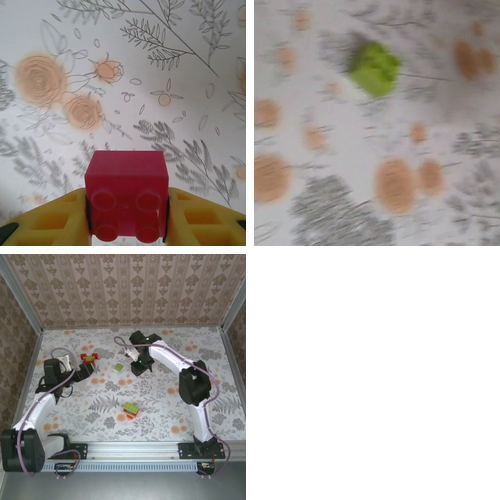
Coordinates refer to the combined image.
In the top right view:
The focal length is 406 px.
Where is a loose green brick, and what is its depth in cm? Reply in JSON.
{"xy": [375, 68], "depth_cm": 30.4}
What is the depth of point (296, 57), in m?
0.284
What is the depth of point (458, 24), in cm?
43.7
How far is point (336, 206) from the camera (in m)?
0.268
